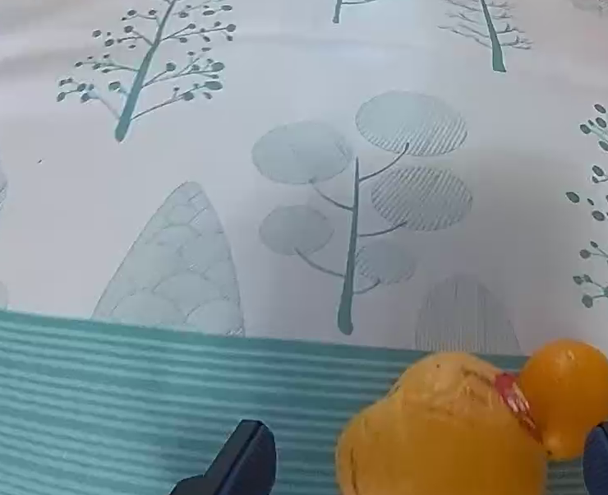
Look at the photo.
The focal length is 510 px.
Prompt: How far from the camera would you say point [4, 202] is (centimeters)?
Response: 19.0 centimeters or so.

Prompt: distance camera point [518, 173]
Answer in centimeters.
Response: 18.4 centimeters or so.

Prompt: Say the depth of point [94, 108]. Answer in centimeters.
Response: Somewhere near 20.9 centimeters.

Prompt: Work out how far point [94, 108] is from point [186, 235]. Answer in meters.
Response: I'd say 0.086 meters.

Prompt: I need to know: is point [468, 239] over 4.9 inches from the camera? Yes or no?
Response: yes

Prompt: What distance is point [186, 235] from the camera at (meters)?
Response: The depth is 0.177 meters.

